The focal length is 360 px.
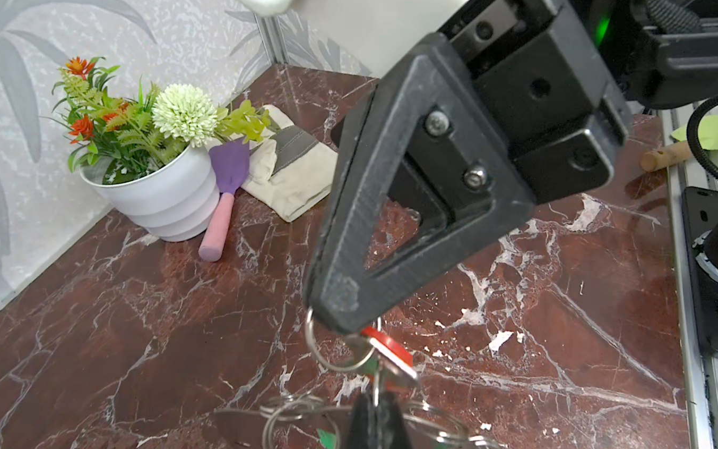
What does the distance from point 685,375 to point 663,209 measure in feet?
0.619

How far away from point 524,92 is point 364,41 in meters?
0.065

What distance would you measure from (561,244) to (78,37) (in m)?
0.673

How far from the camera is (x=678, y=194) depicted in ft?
1.342

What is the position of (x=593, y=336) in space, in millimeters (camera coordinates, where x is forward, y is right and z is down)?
(332, 223, 99)

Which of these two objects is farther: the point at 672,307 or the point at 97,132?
the point at 97,132

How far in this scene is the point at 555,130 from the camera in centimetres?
11.0

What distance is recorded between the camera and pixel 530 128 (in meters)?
0.115

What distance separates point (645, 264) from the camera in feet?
1.200

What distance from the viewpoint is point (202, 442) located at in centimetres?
33.3

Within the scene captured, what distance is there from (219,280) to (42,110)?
1.060 feet

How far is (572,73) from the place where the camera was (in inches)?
3.88

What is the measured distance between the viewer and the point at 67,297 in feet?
1.499

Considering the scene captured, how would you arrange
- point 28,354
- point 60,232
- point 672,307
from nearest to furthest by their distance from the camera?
1. point 672,307
2. point 28,354
3. point 60,232

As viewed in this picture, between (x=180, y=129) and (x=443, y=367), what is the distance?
0.347 meters

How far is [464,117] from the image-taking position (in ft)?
0.369

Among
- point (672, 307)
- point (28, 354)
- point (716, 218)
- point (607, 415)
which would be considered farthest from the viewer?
point (28, 354)

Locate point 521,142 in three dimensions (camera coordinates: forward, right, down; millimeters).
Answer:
(119, 56, -26)

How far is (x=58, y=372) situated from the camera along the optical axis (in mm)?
397

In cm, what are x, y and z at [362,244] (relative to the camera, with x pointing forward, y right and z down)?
(10.1, 0.1, 0.5)

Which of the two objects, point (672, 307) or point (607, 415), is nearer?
point (607, 415)

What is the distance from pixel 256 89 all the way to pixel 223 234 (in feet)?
1.176

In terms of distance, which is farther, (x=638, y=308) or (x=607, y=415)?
(x=638, y=308)
